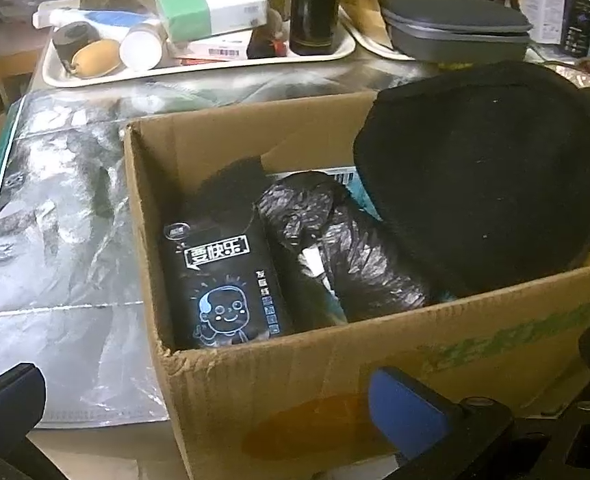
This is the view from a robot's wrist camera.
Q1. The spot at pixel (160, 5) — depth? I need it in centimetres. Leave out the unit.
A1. 59

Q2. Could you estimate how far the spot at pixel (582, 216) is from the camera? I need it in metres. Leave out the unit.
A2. 0.22

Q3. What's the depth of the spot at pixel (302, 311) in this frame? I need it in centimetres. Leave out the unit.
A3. 25

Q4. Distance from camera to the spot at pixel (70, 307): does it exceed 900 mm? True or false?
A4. false

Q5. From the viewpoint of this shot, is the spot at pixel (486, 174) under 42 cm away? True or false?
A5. true

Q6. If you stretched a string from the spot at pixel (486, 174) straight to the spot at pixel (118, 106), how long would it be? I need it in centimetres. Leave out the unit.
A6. 47

